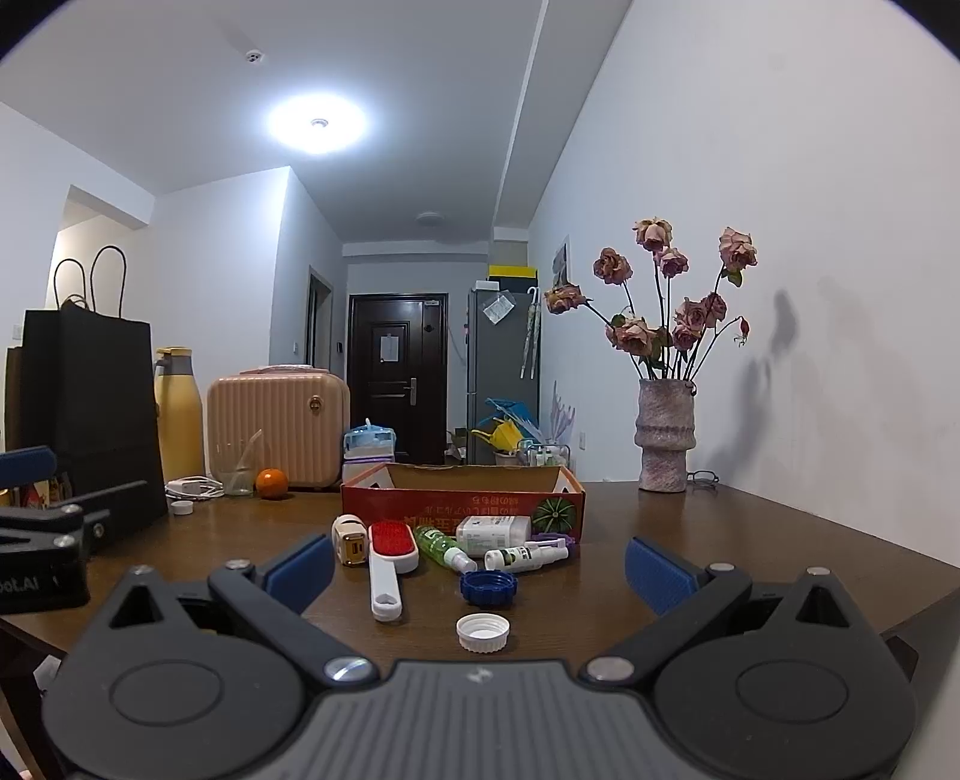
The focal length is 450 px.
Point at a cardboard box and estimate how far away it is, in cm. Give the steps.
Location: (438, 497)
Edges: (341, 492), (584, 504)
Apparent size = sqrt((584 - 341)**2 + (504 - 492)**2) = 243 px
True size ~ 32.2 cm
Distance = focal length * true size / apparent size = 450 * 32.2 / 243 = 59.6 cm
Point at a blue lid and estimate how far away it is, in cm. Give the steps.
Location: (485, 588)
Edges: (460, 588), (516, 588)
Apparent size = 516 - 460 = 56 px
True size ~ 5.2 cm
Distance = focal length * true size / apparent size = 450 * 5.2 / 56 = 41.8 cm
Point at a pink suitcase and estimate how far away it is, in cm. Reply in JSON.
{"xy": [301, 404], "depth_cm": 82.4}
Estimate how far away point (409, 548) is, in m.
0.468
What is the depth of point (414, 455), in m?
5.089
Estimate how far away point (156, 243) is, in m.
2.643
